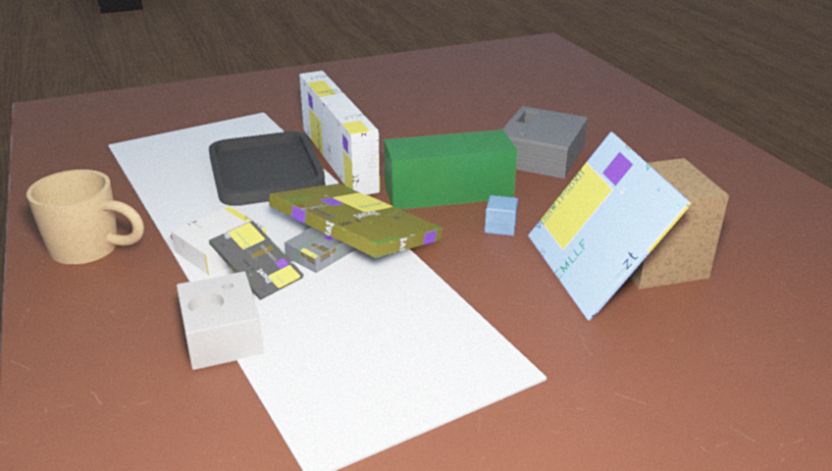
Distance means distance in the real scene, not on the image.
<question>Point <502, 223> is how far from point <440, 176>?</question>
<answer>9 cm</answer>
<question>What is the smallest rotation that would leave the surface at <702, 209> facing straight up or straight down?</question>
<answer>90 degrees</answer>
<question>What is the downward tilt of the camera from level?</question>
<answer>32 degrees</answer>
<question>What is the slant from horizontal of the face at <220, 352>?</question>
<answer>90 degrees</answer>
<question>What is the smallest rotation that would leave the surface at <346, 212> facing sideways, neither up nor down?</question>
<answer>75 degrees</answer>
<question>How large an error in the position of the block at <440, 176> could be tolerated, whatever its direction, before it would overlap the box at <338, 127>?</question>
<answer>1 cm</answer>
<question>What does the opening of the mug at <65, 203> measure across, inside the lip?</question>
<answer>7 cm</answer>
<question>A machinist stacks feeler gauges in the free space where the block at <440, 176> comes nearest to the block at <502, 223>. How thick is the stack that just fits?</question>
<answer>4 cm</answer>
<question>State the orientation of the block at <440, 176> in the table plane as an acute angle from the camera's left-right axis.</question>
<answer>12 degrees</answer>
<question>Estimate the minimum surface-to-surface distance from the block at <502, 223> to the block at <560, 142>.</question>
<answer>12 cm</answer>
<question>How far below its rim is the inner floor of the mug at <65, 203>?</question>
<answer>6 cm</answer>
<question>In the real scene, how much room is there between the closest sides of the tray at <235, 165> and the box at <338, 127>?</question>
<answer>1 cm</answer>
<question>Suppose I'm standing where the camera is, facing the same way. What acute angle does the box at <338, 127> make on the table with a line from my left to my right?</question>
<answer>67 degrees</answer>
